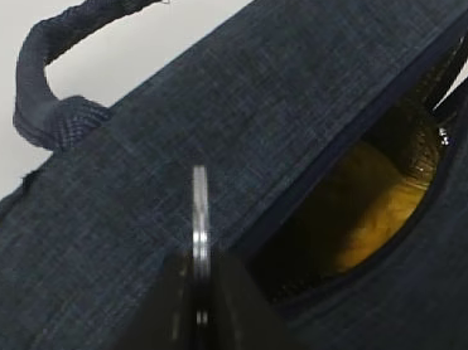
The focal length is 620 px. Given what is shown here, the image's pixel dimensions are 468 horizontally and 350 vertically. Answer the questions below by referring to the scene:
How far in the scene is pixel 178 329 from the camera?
8.9cm

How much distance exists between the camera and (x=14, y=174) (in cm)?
39.4

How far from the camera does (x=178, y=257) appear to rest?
11.4cm

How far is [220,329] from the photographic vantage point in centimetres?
9.1

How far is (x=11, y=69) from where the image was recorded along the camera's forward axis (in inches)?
17.65

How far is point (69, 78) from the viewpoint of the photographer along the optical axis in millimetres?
445

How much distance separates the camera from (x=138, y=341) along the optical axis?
8.5 centimetres

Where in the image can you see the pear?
(371, 204)

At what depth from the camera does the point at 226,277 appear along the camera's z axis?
104 mm
